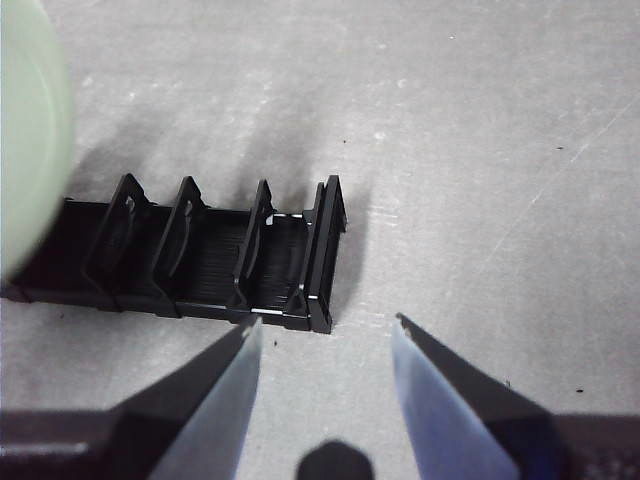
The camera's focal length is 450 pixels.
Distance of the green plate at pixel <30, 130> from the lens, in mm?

255 mm

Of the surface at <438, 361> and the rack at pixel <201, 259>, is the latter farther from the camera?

Yep

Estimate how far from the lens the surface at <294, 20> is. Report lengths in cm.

63.1 cm

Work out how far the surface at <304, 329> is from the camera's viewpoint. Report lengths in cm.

40.4 cm

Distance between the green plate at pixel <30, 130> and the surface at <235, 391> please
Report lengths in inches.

9.2 in

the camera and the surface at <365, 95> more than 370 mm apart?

Yep

